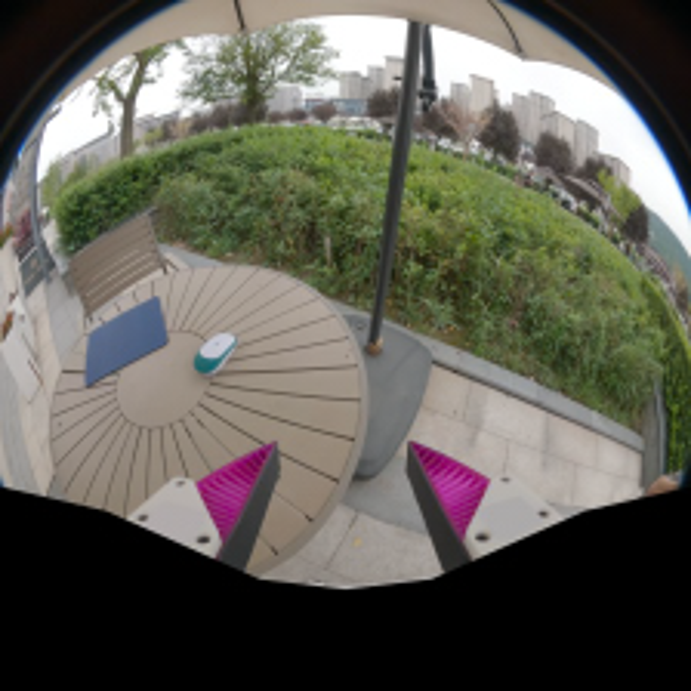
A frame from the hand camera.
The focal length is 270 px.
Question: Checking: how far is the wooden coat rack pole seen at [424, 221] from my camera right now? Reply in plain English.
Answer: I can't see the wooden coat rack pole here.

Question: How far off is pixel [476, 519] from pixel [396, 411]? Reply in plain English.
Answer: About 44.3 inches.

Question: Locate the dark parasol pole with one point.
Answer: [393, 186]

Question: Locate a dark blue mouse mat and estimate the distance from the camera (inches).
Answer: [124, 340], 18.5 inches

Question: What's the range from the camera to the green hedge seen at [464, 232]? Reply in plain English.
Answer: 51.4 inches from the camera.

